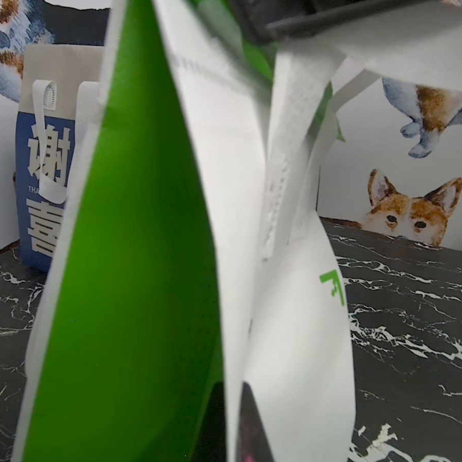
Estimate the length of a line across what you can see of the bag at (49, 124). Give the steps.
Actual size ≈ 25.6 cm
Edges: (24, 262), (65, 45)
Size in pixels = √((65 − 24)² + (262 − 45)²) = 221 px
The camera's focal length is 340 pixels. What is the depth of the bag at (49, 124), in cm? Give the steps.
Distance from the camera = focal length × actual size ÷ size in pixels = 340 × 25.6 ÷ 221 = 39.4 cm
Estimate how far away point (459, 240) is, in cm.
60.9
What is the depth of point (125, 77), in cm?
7.2
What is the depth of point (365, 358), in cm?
34.3
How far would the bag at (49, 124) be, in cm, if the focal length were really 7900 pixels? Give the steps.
Distance from the camera = focal length × actual size ÷ size in pixels = 7900 × 25.6 ÷ 221 = 915.1 cm
